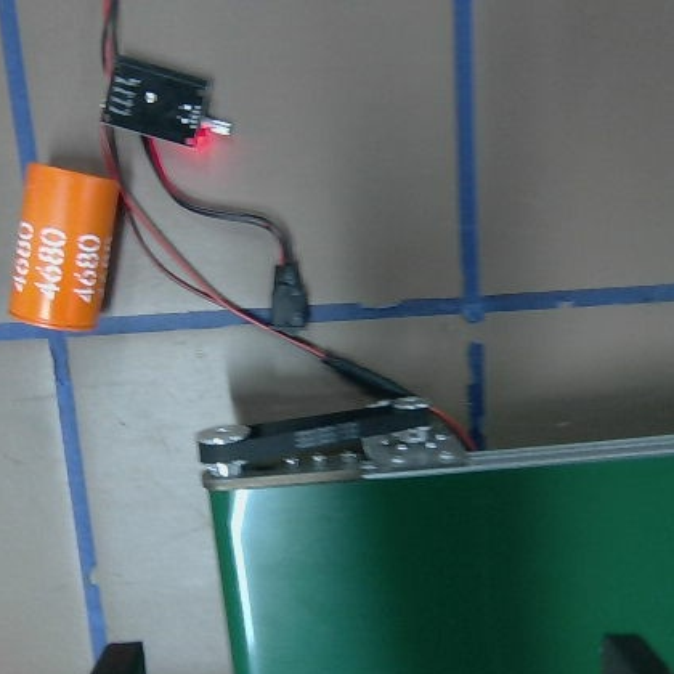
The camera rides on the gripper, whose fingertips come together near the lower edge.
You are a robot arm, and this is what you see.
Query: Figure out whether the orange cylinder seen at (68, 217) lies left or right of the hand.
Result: From what I can see, left.
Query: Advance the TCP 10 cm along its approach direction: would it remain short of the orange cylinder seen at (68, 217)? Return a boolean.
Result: true
